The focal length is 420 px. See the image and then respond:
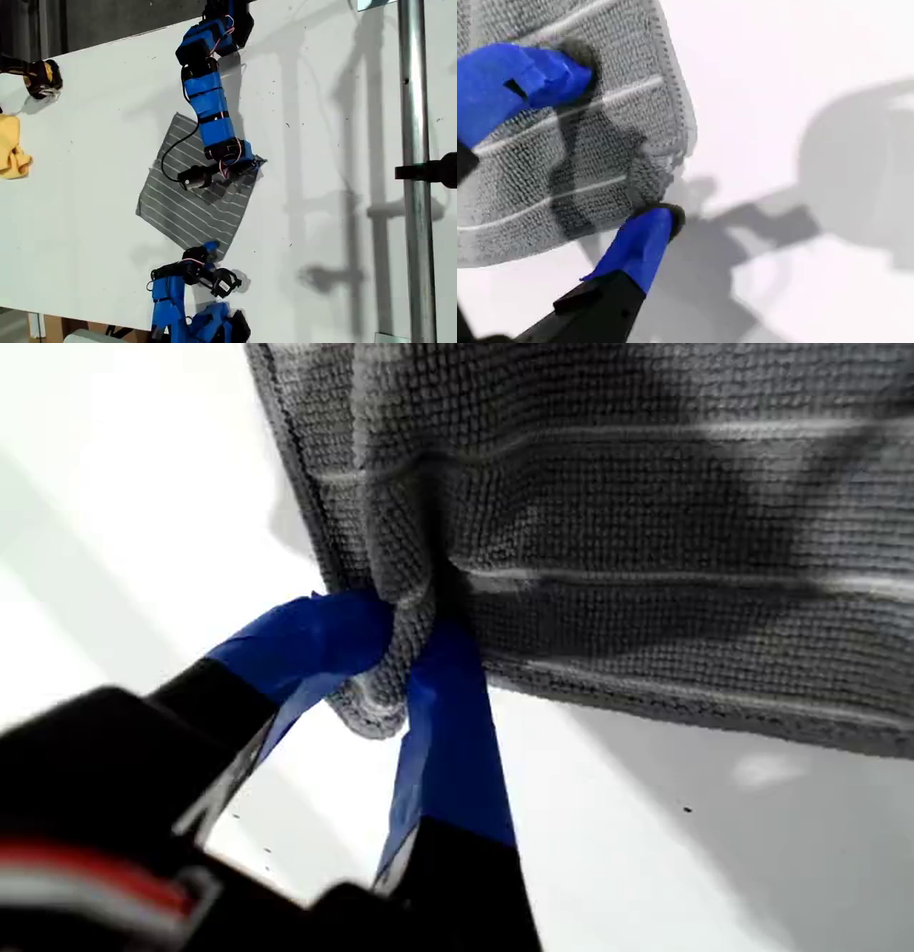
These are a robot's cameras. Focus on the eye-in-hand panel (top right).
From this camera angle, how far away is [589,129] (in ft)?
0.488

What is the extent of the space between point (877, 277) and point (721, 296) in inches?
2.21

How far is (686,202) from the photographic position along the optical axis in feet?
0.506

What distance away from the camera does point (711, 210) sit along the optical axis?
0.501ft

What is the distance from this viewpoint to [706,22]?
129mm

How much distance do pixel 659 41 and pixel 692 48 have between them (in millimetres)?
10

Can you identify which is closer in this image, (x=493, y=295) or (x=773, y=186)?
(x=773, y=186)

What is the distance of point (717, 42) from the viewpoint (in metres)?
0.130

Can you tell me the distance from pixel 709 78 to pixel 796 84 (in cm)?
2.7

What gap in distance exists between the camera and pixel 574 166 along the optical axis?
154 millimetres

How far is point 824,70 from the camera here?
4.85 inches

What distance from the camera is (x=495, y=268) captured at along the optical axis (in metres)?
0.196

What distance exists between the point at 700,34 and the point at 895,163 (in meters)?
0.071

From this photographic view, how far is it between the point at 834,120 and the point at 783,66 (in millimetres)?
22

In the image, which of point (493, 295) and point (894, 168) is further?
point (493, 295)

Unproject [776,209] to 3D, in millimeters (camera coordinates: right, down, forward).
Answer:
(31, 13, 145)

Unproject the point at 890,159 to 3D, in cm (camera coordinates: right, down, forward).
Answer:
(6.2, -0.4, 12.6)

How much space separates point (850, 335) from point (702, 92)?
9.9cm

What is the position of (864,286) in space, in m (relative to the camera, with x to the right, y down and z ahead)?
(0.060, 0.039, 0.141)

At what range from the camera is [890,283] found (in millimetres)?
138

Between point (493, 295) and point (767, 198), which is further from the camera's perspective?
point (493, 295)
